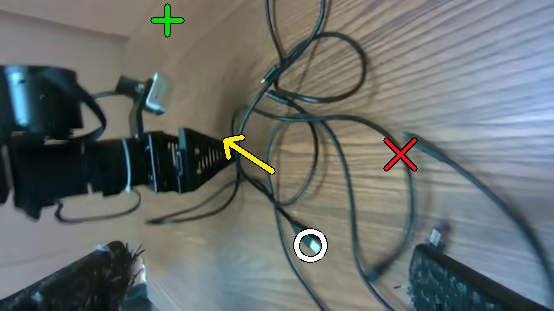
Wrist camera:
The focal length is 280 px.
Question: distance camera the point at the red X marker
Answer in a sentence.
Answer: From the lens, the point at the red X marker is about 23.9 centimetres away.

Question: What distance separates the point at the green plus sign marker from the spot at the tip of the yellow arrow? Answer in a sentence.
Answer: A straight line from the point at the green plus sign marker to the spot at the tip of the yellow arrow would be 33.7 centimetres long.

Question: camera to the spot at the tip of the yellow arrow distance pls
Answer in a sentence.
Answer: From where the picture was taken, the spot at the tip of the yellow arrow is about 45.0 centimetres away.

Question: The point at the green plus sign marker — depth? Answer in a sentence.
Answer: Along the camera's viewing axis, the point at the green plus sign marker is 59.7 centimetres out.

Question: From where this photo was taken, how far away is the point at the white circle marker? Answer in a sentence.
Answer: As far as I can tell, the point at the white circle marker is 32.1 centimetres from the camera.

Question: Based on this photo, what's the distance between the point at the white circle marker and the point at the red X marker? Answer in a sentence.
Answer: The segment joining the point at the white circle marker and the point at the red X marker has a length of 14.7 centimetres.

